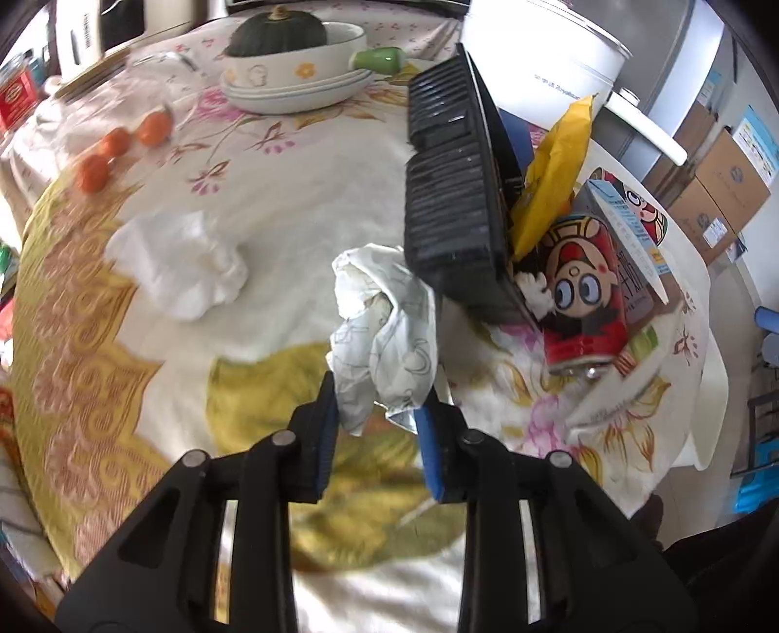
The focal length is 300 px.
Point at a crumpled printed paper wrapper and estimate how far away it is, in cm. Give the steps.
Pixel: (387, 331)
Endpoints: (382, 246), (382, 405)
Apparent size = 405 − 246 = 159 px
Physical size ≈ 5.8 cm
Depth = focal length × physical size / apparent size = 300 × 5.8 / 159 = 10.9 cm
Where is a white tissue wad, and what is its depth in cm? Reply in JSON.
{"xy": [183, 263], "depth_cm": 12.1}
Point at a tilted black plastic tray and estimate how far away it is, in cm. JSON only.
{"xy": [453, 195], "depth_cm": 7.7}
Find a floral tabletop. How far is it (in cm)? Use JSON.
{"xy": [302, 161], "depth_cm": 20.9}
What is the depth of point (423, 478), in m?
0.119
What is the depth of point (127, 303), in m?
0.138
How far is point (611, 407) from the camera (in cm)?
9.8
